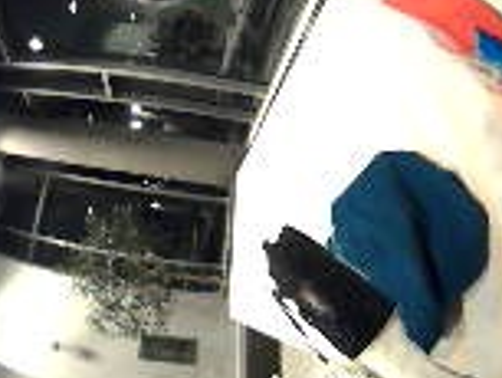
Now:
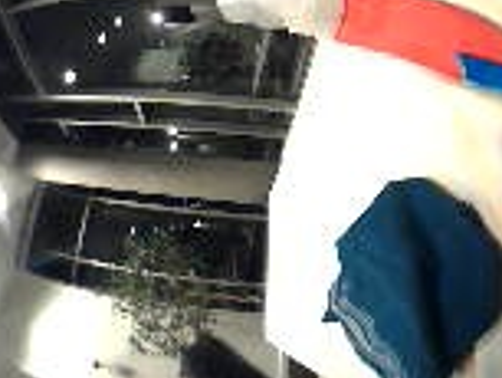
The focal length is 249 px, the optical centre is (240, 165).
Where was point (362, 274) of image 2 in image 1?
[358, 232]
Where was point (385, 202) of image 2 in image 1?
[378, 169]
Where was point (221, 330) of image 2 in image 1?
[181, 310]
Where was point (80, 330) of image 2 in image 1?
[38, 311]
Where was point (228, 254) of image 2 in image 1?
[187, 235]
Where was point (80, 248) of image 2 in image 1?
[37, 224]
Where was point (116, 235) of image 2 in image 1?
[73, 212]
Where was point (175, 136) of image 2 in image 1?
[138, 113]
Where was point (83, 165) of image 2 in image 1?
[44, 139]
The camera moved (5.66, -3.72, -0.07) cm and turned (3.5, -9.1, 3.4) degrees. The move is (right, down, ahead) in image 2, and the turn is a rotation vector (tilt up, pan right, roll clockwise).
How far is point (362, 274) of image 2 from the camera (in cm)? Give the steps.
Match in image 1: (358, 232)
Lens distortion: too large to triangulate
Depth ≈ 27.2 cm
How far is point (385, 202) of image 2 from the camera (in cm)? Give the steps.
Match in image 1: (378, 169)
Lens distortion: too large to triangulate
Depth ≈ 29.5 cm
